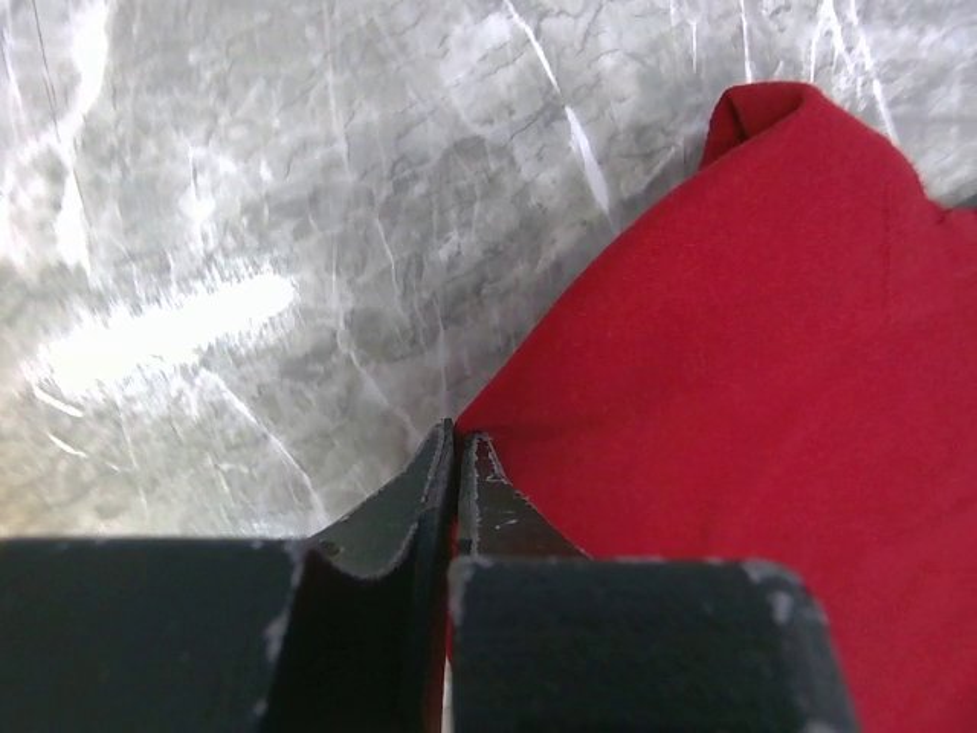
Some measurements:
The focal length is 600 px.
Camera view: the red cloth at (751, 382) left or right of the gripper?

right

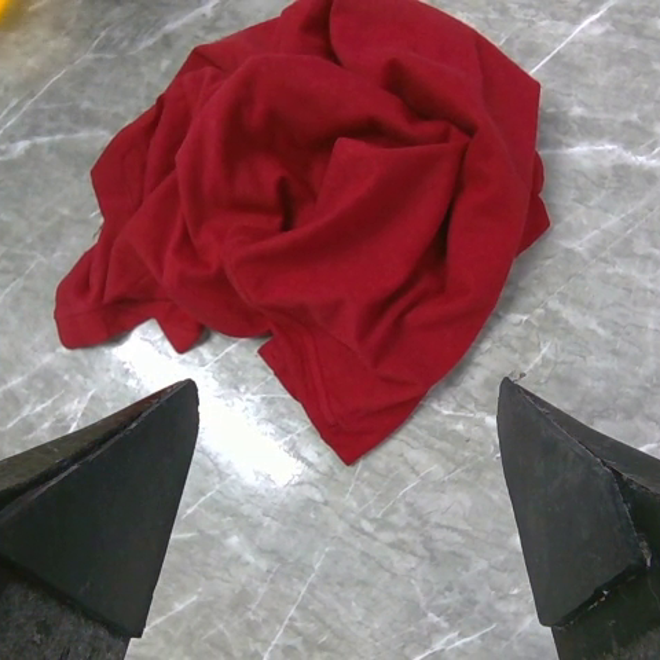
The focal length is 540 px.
Camera view: the cloth at (323, 191) left or right of the gripper?

left

